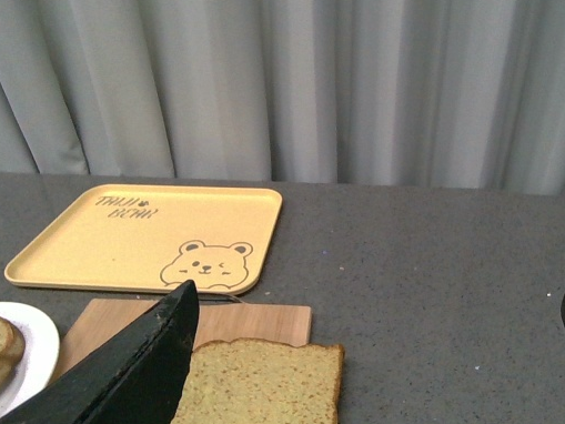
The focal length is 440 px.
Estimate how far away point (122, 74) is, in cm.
64.3
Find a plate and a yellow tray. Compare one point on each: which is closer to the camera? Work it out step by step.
Plate: at (31, 375), depth ≈ 39.3 cm
Yellow tray: at (148, 238), depth ≈ 60.0 cm
Depths: 39.3 < 60.0
Answer: plate
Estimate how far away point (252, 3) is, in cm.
61.0
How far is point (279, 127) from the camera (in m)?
0.713
